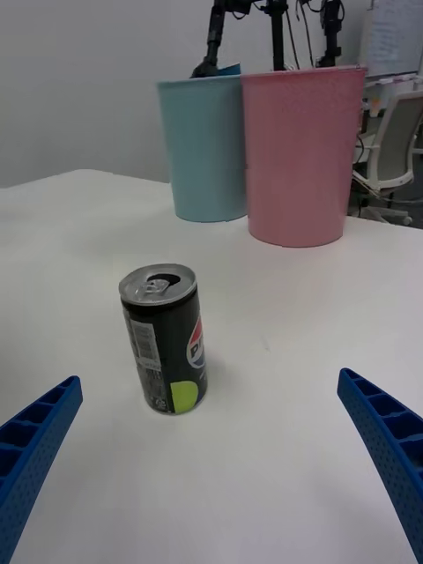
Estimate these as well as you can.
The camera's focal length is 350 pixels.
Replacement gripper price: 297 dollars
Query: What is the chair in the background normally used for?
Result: It is normally used for sitting on.
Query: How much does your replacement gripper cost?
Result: 297 dollars.
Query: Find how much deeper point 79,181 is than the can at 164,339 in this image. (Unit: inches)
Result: 28.1 in.
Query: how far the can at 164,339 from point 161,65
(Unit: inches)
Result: 79.7 in.
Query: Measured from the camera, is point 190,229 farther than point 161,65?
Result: No.
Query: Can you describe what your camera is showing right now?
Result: A black soda can stands on a white table between two blue gripper fingers, with a teal bin and a pink bin behind it and an office chair in the background.
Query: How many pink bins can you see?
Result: One pink bin.
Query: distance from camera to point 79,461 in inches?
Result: 9.3 in.
